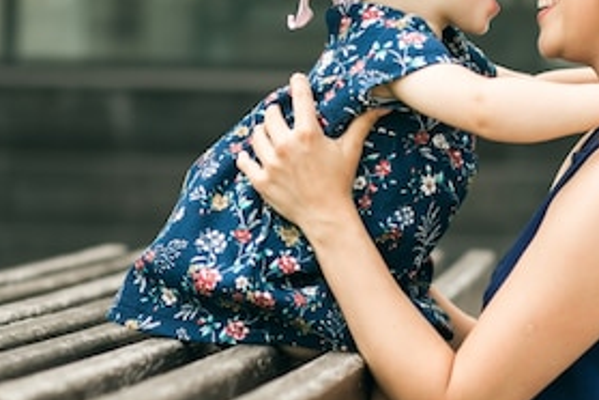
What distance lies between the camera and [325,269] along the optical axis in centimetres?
251

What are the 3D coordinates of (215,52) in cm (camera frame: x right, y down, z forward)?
(-53, -93, 1143)

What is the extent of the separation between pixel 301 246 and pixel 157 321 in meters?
0.34

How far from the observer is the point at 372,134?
106 inches

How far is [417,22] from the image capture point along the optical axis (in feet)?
8.85

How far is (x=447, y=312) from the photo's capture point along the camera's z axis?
9.82 feet

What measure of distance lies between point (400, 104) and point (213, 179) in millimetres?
312

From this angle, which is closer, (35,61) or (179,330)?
(179,330)

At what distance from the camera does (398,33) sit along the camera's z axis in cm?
265

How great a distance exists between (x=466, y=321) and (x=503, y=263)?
0.34m

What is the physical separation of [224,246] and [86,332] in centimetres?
29

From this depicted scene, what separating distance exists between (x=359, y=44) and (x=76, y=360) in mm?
622

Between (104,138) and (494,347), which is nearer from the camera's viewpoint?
(494,347)

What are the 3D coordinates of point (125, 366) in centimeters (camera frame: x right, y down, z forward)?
(-23, 22, 241)

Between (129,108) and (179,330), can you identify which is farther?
(129,108)

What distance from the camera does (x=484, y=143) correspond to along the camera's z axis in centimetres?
1024

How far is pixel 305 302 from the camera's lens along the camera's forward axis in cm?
261

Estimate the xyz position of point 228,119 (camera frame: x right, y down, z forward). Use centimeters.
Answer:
(-42, -48, 1073)

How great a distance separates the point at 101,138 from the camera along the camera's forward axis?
1088cm

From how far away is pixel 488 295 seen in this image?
269 centimetres

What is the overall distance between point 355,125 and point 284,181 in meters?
0.15
